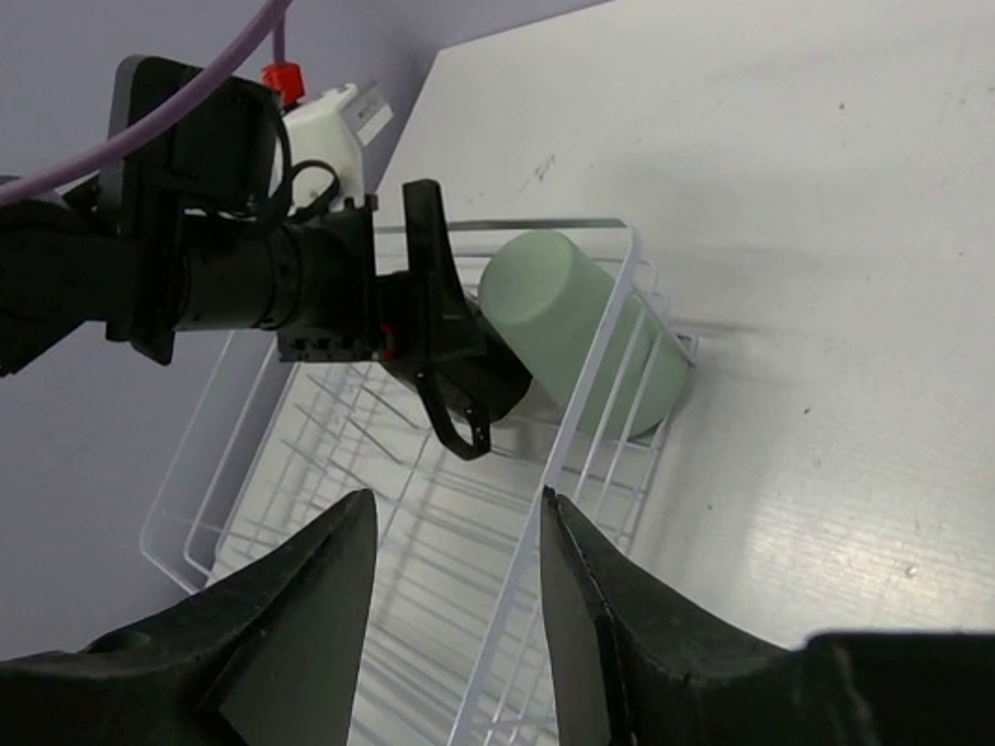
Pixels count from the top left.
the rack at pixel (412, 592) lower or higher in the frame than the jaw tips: lower
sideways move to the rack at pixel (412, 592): left by 2 inches
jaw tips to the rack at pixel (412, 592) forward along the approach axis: 7 inches
